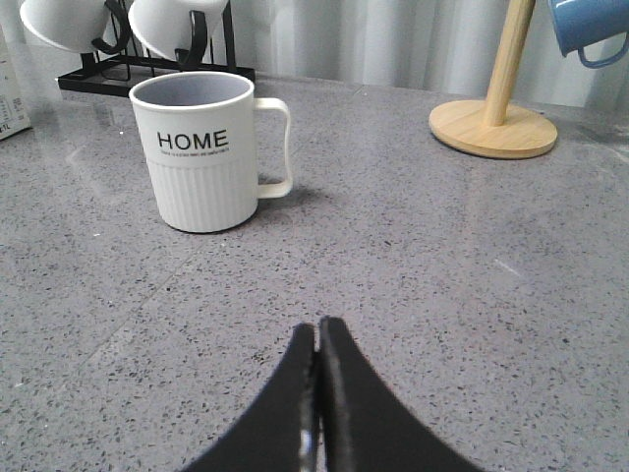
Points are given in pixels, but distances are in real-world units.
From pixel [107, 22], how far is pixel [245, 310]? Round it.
Close to 47 centimetres.
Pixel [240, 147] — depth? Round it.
That's 33 centimetres.
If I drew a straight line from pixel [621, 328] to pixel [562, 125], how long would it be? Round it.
Estimated: 33 centimetres.
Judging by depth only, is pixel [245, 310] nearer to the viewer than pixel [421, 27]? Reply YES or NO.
YES
